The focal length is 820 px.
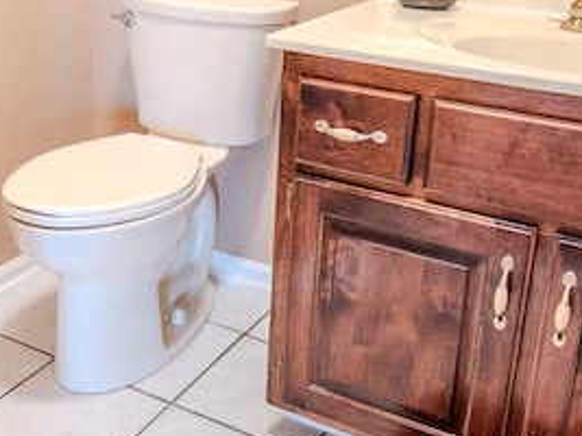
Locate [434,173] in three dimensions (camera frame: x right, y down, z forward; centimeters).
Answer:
(23, -7, 132)

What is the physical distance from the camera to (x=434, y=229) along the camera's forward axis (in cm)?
135

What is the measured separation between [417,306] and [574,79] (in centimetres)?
46

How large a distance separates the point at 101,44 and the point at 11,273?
67 cm

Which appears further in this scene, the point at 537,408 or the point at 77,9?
the point at 77,9

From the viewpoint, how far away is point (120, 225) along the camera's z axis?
159 cm

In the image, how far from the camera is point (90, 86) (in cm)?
226

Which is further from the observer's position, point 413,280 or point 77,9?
point 77,9

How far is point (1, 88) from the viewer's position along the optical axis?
1.98 m

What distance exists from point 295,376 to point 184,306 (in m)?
0.56

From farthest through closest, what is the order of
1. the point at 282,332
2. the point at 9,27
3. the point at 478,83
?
the point at 9,27 → the point at 282,332 → the point at 478,83

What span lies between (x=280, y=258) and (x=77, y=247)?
1.31 ft

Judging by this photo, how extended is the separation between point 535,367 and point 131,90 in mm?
1344

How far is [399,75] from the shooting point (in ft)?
4.22

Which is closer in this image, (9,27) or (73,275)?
(73,275)

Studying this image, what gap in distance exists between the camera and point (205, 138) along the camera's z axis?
1.95 m

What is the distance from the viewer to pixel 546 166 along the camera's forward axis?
1.23 m

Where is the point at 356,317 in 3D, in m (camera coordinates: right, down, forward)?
(0.11, 0.17, 1.48)

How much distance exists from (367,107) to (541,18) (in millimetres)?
518

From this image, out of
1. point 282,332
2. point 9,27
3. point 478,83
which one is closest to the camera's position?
point 478,83

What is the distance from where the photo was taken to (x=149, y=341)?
1.86 meters

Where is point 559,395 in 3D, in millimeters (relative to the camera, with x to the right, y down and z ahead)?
(419, 275, 1349)

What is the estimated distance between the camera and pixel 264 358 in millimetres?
1965
